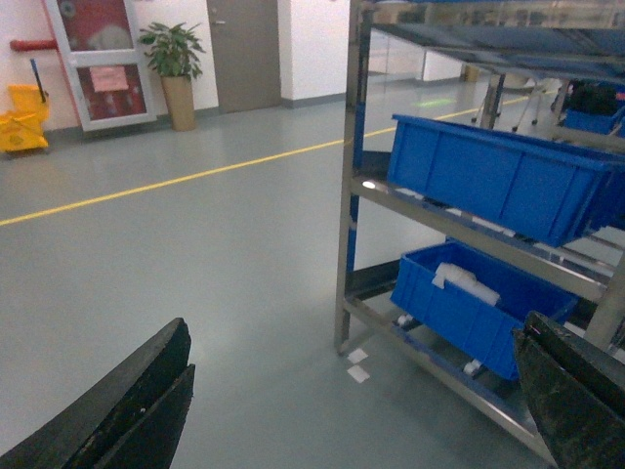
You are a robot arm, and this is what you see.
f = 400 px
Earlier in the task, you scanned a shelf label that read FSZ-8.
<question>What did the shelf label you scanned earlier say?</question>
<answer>The shelf label you scanned read FSZ-8.</answer>
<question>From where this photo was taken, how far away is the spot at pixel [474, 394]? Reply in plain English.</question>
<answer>About 95.4 cm from the camera.</answer>
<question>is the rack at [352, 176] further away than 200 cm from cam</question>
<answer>Nope</answer>
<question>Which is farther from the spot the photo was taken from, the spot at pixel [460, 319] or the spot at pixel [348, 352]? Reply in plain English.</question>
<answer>My answer is the spot at pixel [348, 352].</answer>
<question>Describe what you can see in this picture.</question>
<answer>Your two dark gripper fingers are in front of a metal rack holding blue bins, in a wide indoor space with a grey floor, a yellow line, a potted plant and a door in the background.</answer>
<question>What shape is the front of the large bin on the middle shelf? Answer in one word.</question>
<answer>Rectangular</answer>
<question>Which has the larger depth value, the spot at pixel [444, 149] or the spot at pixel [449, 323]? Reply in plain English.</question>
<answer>The spot at pixel [449, 323], by depth.</answer>
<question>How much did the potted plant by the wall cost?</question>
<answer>Can't tell from the photo.</answer>
